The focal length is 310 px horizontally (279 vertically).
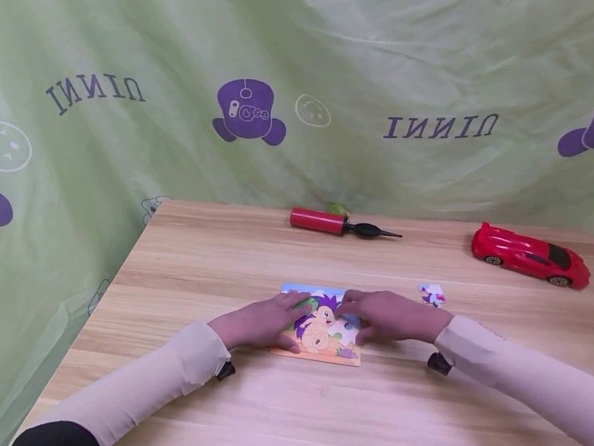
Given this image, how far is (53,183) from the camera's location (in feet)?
1.579

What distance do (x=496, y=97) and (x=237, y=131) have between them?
0.424 meters

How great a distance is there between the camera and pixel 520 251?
0.620 m

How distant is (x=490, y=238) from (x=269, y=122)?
0.499 m

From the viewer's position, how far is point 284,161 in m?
0.639

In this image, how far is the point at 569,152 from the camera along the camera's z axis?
1.904 ft

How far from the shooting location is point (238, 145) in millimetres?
618

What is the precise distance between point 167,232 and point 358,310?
0.462m

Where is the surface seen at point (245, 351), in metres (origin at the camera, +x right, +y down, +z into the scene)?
(-0.087, 0.241, 0.521)

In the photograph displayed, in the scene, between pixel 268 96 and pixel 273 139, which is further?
pixel 273 139

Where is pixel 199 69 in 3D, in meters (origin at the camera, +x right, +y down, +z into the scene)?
(-0.160, -0.279, 0.503)

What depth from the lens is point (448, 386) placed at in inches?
18.45

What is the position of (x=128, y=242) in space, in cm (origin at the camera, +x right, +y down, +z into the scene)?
(-40.3, 5.0, 72.0)

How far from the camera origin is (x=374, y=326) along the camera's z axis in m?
0.478

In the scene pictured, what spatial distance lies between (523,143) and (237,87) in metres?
0.510

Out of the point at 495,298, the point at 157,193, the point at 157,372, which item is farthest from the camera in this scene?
the point at 157,193

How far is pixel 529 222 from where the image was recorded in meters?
0.671

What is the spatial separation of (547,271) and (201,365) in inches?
24.88

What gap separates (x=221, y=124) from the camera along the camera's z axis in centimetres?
56.5

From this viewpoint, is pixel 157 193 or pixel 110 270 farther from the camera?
pixel 157 193

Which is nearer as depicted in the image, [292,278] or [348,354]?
[348,354]

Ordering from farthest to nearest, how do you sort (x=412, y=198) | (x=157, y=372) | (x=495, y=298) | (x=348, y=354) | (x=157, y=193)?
(x=157, y=193), (x=412, y=198), (x=495, y=298), (x=348, y=354), (x=157, y=372)

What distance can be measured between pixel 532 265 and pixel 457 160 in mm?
262
